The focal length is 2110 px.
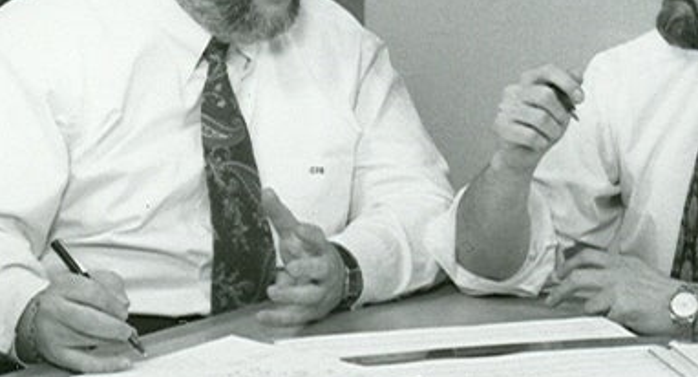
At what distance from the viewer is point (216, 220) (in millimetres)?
3067

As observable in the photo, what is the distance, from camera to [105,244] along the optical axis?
3079mm

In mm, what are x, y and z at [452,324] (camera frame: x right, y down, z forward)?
(131, 173, 2688)

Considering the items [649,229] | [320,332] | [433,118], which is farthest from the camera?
[433,118]

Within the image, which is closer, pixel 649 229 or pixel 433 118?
pixel 649 229

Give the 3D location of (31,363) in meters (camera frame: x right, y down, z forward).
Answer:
(-0.39, 0.22, 2.59)

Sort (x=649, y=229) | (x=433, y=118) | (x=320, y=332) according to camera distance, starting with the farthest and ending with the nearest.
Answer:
(x=433, y=118), (x=649, y=229), (x=320, y=332)

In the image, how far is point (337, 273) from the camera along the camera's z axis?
2.68 m

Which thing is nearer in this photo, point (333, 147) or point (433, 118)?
point (333, 147)

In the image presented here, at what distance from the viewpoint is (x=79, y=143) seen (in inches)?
122

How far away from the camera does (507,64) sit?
13.2 feet

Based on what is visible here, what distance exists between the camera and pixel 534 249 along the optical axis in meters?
2.88

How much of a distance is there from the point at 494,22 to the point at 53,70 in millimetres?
1194

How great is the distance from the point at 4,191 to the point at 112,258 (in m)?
0.21

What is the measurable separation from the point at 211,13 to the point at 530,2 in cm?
100

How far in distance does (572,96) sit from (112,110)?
29.0 inches

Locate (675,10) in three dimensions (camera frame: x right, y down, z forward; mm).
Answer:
(468, -256, 3060)

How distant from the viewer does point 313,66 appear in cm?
326

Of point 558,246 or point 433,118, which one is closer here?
point 558,246

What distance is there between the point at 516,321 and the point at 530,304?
0.13 m

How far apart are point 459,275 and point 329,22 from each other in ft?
2.05

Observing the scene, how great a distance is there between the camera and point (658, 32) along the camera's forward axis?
3140 mm

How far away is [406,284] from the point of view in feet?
9.58
